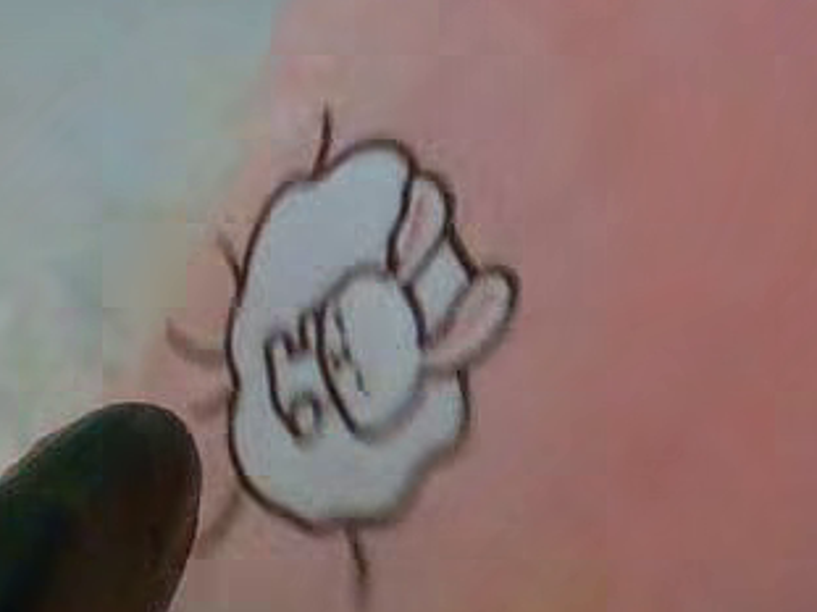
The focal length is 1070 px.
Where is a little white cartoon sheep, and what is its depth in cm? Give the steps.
Location: (348, 337)
Endpoints: (285, 515), (425, 170)
Apparent size = sqrt((425 - 285)^2 + (515 - 170)^2) = 372 px
Actual size ≈ 8.1 cm
Distance from the camera = focal length * actual size / apparent size = 1070 * 8.1 / 372 = 23.3 cm
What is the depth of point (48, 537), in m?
0.073
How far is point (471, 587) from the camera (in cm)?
21.7
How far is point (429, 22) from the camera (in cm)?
24.9
